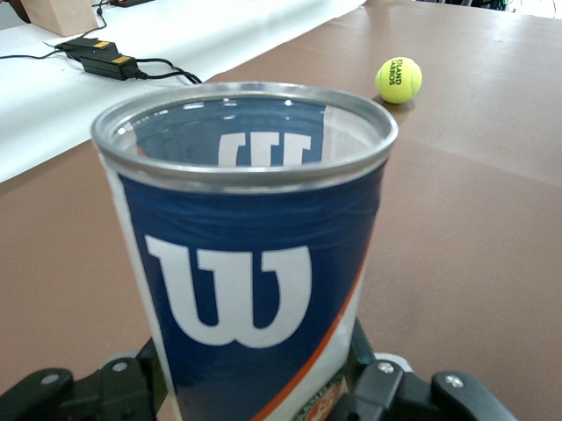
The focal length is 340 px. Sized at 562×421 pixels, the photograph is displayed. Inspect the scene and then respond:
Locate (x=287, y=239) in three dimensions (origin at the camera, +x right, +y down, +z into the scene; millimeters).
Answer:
(1, 6, 84)

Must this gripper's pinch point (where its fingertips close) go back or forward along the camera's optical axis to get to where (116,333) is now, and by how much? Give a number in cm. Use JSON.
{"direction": "forward", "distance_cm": 9.7}

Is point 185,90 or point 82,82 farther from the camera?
point 82,82

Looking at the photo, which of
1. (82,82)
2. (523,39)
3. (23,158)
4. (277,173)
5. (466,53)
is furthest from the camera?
(523,39)

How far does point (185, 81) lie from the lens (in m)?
0.605

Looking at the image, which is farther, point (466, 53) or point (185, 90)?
point (466, 53)

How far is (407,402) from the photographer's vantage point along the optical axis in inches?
4.01

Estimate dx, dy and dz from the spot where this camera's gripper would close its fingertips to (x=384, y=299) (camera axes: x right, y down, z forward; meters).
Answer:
(0.093, 0.008, 0.116)

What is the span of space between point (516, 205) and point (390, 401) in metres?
0.351

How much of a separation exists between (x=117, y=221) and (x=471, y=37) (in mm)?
839

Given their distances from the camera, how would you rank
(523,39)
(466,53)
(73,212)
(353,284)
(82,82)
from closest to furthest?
(353,284)
(73,212)
(82,82)
(466,53)
(523,39)

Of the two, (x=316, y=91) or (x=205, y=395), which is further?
(x=316, y=91)

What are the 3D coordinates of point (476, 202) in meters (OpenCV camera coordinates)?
(0.208, -0.013, 0.365)

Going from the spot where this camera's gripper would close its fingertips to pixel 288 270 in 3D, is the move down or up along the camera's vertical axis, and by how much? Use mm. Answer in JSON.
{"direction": "up", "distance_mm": 48}

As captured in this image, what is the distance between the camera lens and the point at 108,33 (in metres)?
0.819

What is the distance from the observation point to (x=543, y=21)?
84.3 centimetres

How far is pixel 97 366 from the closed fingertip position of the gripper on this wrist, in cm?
15.5

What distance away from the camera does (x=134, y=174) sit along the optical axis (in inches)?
3.10

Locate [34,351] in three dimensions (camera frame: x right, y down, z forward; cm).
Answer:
(-18.6, 10.3, 25.2)

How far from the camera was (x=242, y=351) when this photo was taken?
97 millimetres

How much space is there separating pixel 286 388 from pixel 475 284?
9.66 inches

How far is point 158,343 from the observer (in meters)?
0.111

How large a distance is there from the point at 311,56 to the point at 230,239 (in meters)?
0.693

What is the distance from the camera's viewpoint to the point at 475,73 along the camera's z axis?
0.618m

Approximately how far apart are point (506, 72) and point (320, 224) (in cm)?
71.8

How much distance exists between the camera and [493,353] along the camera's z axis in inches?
9.71

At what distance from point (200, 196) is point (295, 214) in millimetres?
22
